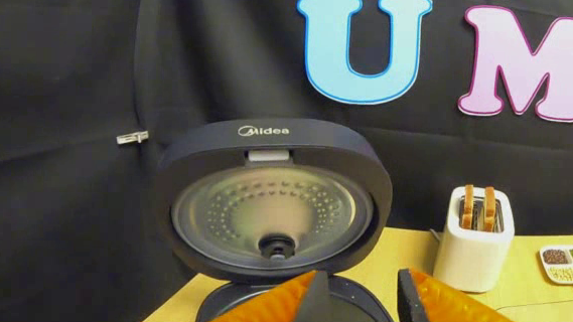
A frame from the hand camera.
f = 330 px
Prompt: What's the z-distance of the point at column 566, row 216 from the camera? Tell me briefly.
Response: Around 62.7 cm.

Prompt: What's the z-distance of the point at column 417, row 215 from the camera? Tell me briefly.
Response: Around 78.7 cm.

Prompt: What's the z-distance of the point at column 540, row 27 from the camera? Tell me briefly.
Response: Around 51.4 cm.

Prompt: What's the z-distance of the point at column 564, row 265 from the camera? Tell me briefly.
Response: Around 47.2 cm.

